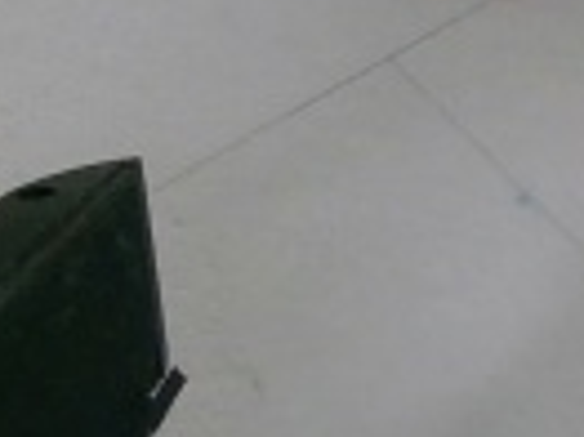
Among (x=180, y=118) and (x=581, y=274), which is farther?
(x=180, y=118)

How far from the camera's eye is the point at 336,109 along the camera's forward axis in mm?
193

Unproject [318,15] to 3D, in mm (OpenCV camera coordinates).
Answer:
(7, -42, 208)

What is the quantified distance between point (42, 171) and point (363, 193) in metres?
0.058

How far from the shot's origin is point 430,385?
0.159 m

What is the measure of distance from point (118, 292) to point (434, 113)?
0.110m

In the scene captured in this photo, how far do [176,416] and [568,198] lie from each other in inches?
3.18

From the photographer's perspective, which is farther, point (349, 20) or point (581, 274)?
point (349, 20)

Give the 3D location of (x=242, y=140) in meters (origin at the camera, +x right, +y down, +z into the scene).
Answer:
(-0.008, -0.014, 0.191)

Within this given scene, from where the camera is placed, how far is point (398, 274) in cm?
17.1

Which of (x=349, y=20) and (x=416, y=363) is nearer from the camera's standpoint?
(x=416, y=363)

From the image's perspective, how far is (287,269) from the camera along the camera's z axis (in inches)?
6.84

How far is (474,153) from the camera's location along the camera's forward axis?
0.608 feet

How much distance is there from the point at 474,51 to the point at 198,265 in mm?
73

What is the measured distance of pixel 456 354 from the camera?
0.162 meters

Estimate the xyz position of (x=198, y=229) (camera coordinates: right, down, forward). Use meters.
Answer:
(-0.016, 0.002, 0.180)

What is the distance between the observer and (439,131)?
0.189 meters

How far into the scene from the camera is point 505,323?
0.539 ft

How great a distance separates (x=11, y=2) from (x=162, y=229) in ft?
0.214

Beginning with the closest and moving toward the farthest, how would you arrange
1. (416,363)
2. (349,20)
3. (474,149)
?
(416,363) < (474,149) < (349,20)

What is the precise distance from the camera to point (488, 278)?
0.556 feet

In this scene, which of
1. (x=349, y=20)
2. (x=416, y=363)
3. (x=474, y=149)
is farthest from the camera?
(x=349, y=20)

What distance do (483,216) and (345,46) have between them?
49mm
